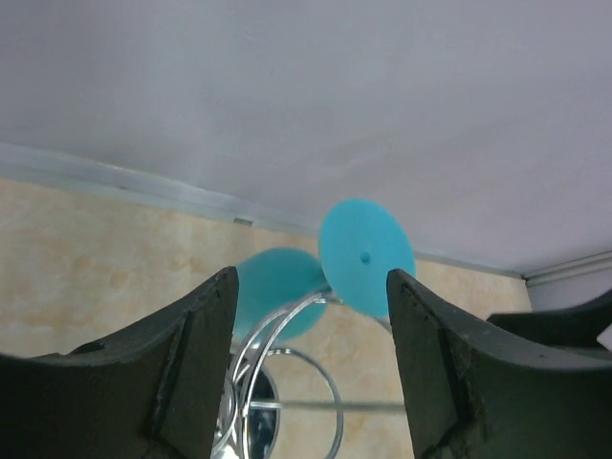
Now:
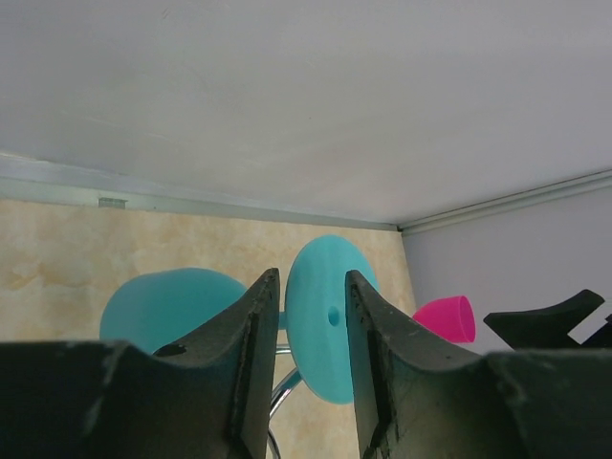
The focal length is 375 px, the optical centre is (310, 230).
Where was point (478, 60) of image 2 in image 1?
[528, 78]
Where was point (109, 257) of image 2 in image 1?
[236, 260]
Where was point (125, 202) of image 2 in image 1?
[252, 222]
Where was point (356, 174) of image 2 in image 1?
[449, 204]
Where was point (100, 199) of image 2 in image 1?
[235, 219]
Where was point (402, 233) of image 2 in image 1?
[526, 282]
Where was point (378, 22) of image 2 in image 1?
[419, 58]
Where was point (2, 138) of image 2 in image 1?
[179, 171]
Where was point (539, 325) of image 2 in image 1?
moved
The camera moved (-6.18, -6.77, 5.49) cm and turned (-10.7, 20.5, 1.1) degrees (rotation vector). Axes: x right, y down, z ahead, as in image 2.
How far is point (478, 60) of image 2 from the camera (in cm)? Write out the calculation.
Match in image 1: (528, 78)
Lens distortion: small
Without the rotation = (528, 78) rotated by (10.7, -20.5, -1.1) degrees = (382, 13)
Parallax in x = 382 − 478 = -96 px
Pixels from centre = 382 − 310 = 72 px
Depth = (focal length × move right − pixels from centre × move ahead) / parallax = (375 × (-6.18) − 72 × 5.49) / (-96) = (-2317.5 − 395.28) / (-96) = -2712.78 / (-96) = 28.3 cm
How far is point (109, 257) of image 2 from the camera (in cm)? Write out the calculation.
Match in image 1: (236, 260)
Lens distortion: small
Without the rotation = (236, 260) rotated by (10.7, -20.5, -1.1) degrees = (78, 191)
Parallax in y = 191 − 257 = -66 px
Pixels from centre = 191 − 230 = -39 px
Depth = (focal length × move down − pixels from centre × move ahead) / parallax = (375 × (-6.77) − (-39) × 5.49) / (-66) = (-2538.75 − (-214.11)) / (-66) = -2324.64 / (-66) = 35.2 cm
